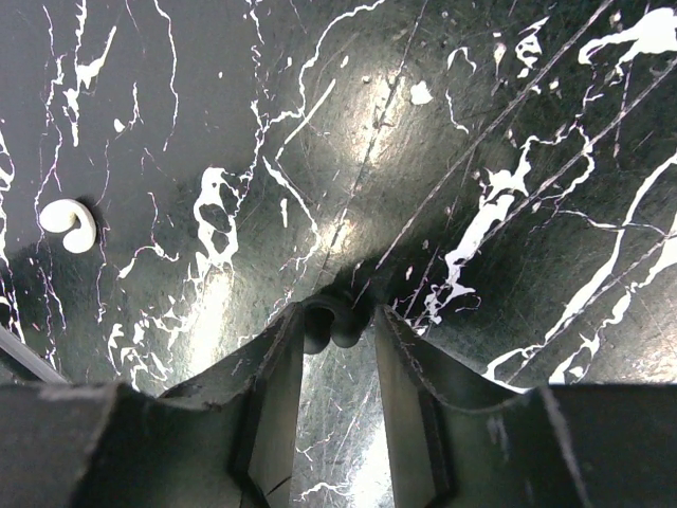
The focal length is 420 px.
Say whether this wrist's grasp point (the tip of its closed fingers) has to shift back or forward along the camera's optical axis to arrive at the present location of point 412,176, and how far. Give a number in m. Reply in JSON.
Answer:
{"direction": "back", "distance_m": 0.018}

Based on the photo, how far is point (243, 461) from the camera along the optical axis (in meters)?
0.064

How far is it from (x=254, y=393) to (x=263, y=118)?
0.346ft

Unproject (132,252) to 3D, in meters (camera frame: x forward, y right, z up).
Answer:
(0.206, -0.105, 0.003)

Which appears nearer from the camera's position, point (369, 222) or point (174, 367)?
point (369, 222)

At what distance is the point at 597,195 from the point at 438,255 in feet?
0.156

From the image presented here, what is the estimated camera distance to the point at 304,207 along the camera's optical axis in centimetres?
15.3

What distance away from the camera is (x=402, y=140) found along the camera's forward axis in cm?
12.9

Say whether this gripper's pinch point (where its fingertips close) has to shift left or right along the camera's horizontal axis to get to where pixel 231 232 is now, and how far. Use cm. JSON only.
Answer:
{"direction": "left", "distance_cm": 4.5}

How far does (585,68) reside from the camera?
102 mm

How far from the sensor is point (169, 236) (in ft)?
0.625

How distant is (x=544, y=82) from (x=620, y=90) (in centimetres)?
1.8

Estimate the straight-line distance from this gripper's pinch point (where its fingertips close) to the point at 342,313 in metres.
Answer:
0.005

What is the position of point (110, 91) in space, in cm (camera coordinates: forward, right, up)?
(17.7, -10.0, 7.2)

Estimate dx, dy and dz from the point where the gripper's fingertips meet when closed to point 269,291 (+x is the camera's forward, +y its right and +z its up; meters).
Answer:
(0.025, -0.029, 0.006)

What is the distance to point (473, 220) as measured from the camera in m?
0.127

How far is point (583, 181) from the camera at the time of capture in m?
0.110

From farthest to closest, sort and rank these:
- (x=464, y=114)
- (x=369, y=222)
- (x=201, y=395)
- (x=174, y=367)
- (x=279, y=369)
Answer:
(x=174, y=367) → (x=369, y=222) → (x=464, y=114) → (x=279, y=369) → (x=201, y=395)

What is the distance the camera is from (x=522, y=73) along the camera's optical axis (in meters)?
0.109

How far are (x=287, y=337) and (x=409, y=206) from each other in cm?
5.8

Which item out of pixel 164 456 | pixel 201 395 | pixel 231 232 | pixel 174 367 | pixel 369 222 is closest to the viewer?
pixel 164 456

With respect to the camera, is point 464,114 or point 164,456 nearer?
point 164,456

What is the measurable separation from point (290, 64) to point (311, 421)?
0.486 ft

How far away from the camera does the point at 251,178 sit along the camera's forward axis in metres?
0.159

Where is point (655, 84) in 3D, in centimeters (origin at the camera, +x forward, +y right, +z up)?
(9.7, 7.4, 4.1)

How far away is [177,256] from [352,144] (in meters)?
0.105

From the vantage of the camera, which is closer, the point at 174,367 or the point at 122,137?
the point at 122,137
